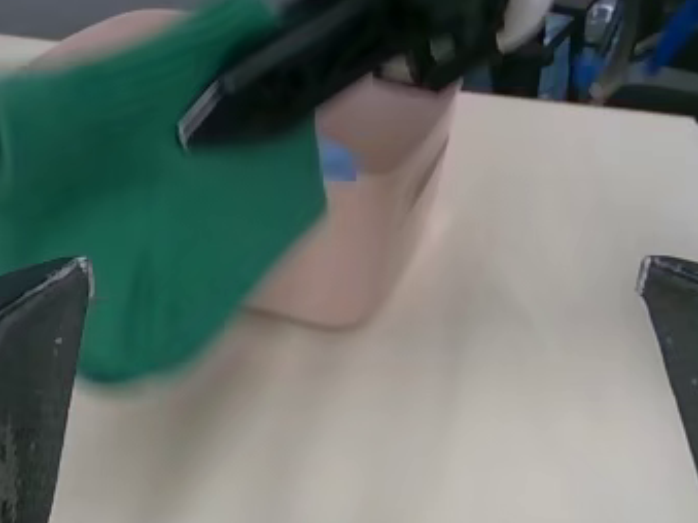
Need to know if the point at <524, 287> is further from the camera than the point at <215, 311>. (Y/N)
Y.
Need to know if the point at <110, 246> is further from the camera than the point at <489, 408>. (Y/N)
N.
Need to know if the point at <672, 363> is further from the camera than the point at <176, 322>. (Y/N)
N.
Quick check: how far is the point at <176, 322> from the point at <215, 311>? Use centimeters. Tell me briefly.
As the crow flies, the point at <176, 322> to the point at <215, 311> is 1.3 cm.
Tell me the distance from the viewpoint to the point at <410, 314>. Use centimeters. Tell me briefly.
The camera sees the point at <410, 314> at a depth of 43.2 cm.
